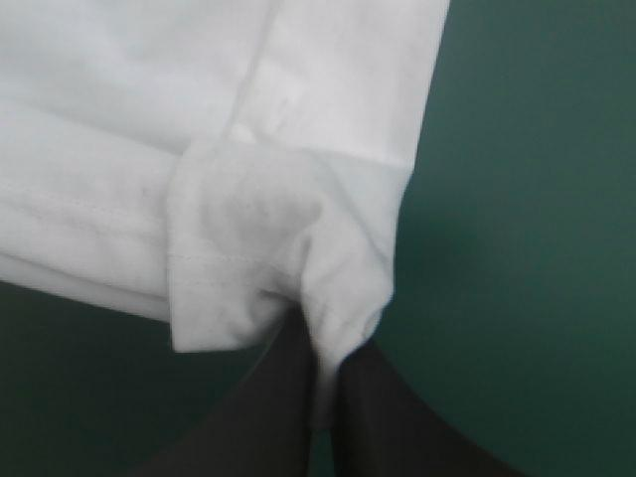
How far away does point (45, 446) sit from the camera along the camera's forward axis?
18.5 cm

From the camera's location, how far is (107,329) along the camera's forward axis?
17.5 centimetres

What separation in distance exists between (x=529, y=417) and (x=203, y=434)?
145 mm

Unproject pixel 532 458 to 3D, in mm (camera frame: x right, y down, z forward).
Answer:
(77, 87, 177)

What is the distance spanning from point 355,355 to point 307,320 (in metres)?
0.017

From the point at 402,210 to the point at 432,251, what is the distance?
0.058ft

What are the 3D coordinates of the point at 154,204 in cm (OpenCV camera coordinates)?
(-4.9, -0.3, 15.0)

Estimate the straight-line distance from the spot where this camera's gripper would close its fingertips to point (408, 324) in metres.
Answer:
0.059

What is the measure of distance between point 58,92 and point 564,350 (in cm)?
18.7

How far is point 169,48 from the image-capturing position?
156 millimetres

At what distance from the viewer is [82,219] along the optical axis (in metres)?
0.149

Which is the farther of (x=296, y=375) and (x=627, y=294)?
(x=627, y=294)

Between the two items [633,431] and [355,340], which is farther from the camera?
[633,431]

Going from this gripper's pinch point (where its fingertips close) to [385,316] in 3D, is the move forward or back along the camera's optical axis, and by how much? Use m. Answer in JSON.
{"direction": "forward", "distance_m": 0.050}

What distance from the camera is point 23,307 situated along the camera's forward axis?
17.6 centimetres

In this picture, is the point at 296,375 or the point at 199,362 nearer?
the point at 296,375

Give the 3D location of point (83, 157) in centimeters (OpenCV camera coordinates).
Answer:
(-7.1, -1.8, 15.1)

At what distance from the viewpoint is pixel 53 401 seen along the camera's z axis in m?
0.182

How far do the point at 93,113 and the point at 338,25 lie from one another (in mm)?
81

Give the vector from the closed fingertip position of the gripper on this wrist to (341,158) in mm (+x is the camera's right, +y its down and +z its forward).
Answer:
(6, -50, 31)

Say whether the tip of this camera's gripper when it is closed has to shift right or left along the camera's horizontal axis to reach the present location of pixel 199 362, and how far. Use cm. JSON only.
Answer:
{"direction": "left", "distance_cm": 4.3}

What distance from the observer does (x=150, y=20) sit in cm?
15.6

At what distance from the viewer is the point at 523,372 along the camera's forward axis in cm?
17.2

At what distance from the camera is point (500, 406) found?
0.174 m

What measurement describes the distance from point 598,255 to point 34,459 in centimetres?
21.5
